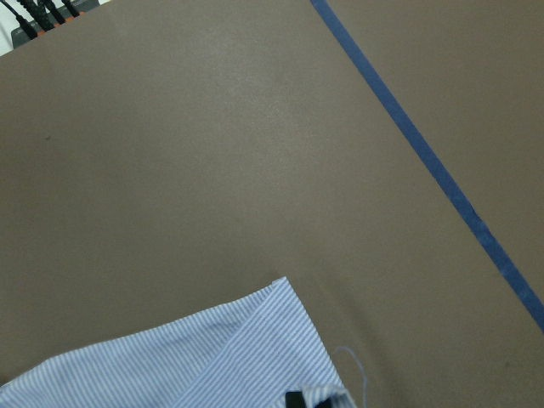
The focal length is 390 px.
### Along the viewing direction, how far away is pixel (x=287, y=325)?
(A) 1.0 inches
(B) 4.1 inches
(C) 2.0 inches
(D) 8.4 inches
(D)

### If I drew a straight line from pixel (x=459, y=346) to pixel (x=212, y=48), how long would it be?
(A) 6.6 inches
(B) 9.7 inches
(B)

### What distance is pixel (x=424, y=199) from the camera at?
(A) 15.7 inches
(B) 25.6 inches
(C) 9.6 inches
(C)

